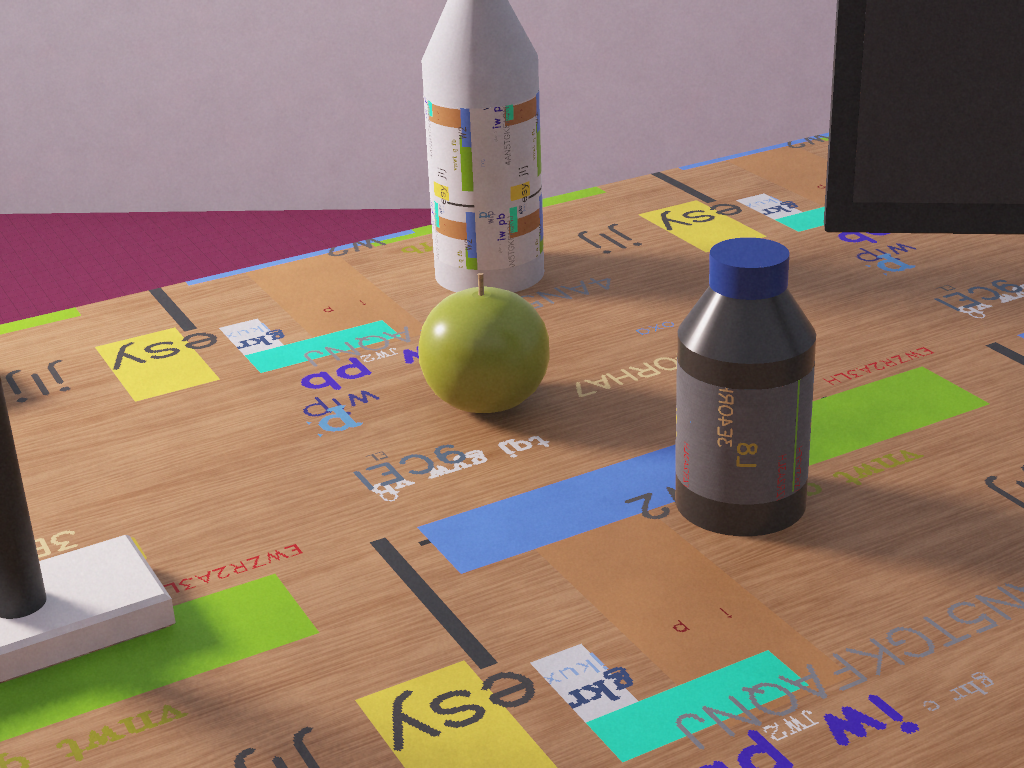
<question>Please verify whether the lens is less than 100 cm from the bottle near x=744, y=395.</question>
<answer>Yep</answer>
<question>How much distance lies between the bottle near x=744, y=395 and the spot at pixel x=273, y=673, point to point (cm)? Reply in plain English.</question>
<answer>About 20.2 cm apart.</answer>
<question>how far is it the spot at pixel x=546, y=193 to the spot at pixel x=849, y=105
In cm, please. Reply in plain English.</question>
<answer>258.0 cm or so.</answer>
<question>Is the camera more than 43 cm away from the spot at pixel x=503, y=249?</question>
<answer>Yep</answer>
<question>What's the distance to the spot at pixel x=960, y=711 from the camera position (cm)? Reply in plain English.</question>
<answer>Approximately 52.3 cm.</answer>
